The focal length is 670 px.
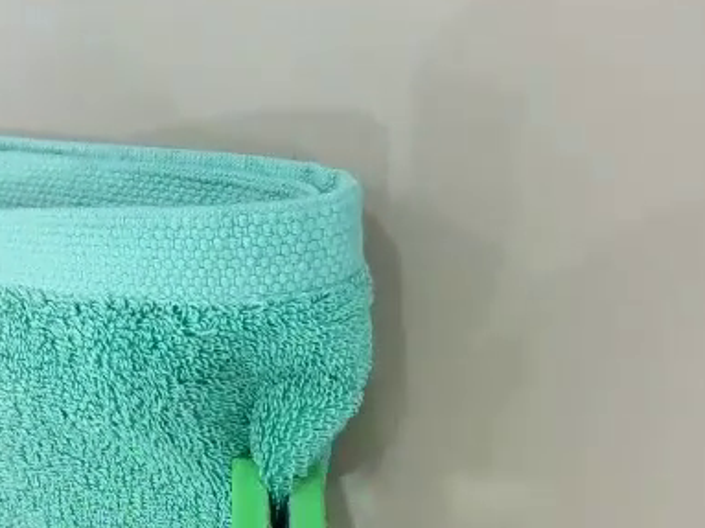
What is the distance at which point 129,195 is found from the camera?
0.16 metres

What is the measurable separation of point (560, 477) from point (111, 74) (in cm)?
15.8

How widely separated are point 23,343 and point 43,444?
26 millimetres

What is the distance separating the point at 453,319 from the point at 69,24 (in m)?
0.13

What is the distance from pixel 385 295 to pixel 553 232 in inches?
1.69

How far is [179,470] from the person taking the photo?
0.14 meters

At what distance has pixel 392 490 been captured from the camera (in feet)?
0.54

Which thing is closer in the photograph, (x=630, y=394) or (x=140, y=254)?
(x=140, y=254)

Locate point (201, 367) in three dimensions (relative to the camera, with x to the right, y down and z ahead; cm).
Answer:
(-3.1, 2.1, 13.5)

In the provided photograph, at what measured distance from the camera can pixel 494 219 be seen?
0.15m

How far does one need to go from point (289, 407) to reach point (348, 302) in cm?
2.5

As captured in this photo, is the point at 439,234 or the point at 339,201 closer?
the point at 339,201

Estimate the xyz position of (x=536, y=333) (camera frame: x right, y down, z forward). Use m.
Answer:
(0.044, 0.016, 0.156)

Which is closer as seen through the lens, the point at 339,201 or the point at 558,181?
the point at 339,201

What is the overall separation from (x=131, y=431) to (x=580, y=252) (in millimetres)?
112

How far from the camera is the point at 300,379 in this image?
0.13m

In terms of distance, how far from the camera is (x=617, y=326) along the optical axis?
0.15 meters

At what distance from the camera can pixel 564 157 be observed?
150mm

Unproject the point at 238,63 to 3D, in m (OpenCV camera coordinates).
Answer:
(-0.028, -0.051, 0.161)

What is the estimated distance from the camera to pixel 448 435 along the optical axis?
16.2 cm

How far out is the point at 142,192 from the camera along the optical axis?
0.527 feet
